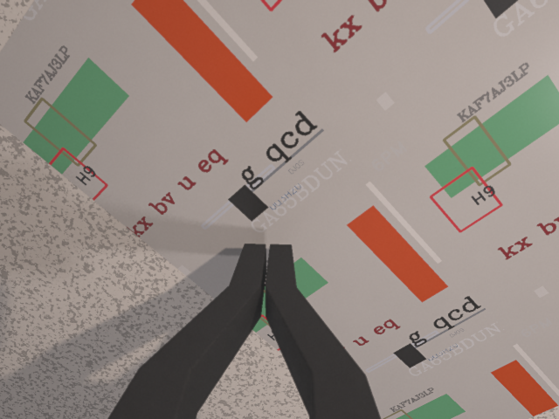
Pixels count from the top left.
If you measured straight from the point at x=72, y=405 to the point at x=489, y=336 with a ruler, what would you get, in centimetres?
That's roughly 23.3 centimetres.
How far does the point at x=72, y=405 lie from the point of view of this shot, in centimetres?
Its depth is about 23.7 centimetres.
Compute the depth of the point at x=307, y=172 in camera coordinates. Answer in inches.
Estimated at 6.3 inches.
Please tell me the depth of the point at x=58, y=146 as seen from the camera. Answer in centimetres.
Approximately 16.2 centimetres.
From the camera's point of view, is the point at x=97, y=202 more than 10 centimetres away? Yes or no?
yes
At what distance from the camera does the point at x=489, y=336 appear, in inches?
Maybe 7.6 inches.
